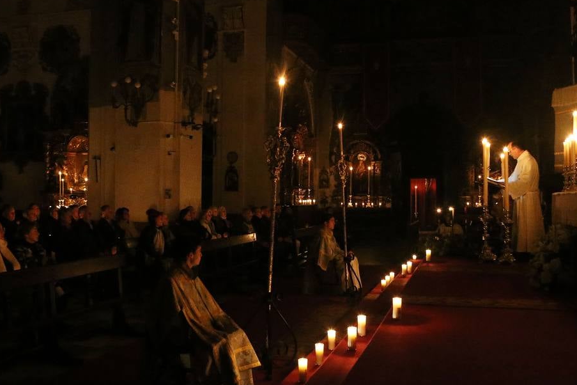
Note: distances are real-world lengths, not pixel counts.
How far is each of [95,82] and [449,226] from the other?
724 centimetres

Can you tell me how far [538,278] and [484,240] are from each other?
2785 millimetres

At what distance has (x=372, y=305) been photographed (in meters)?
7.97

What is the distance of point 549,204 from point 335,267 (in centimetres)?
771

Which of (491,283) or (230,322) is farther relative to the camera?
(491,283)

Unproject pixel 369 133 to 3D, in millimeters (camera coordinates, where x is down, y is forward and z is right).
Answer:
(-2122, 22015, 2916)

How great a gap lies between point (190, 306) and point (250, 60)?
12574 millimetres

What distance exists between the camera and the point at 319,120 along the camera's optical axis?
22.1 metres

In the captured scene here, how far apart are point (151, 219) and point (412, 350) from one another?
17.9ft

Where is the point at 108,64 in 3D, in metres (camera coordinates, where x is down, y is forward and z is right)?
(-2.48, 11.76, -3.49)

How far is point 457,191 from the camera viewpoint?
69.6 feet

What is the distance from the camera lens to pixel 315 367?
5.21 m

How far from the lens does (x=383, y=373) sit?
3.55 m

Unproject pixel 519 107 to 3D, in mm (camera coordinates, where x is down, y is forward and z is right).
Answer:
(-2919, 20717, 7885)

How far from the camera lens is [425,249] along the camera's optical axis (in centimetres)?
993

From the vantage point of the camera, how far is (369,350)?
4071mm

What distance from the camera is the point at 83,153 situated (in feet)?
61.0

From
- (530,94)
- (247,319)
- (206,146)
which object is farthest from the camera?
(530,94)

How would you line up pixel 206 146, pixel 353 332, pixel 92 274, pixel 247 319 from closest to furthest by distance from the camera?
1. pixel 353 332
2. pixel 247 319
3. pixel 92 274
4. pixel 206 146

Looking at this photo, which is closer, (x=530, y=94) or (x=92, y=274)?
(x=92, y=274)

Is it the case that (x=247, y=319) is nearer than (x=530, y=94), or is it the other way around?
(x=247, y=319)

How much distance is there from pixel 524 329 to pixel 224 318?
2.22m

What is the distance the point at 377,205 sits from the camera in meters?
21.7
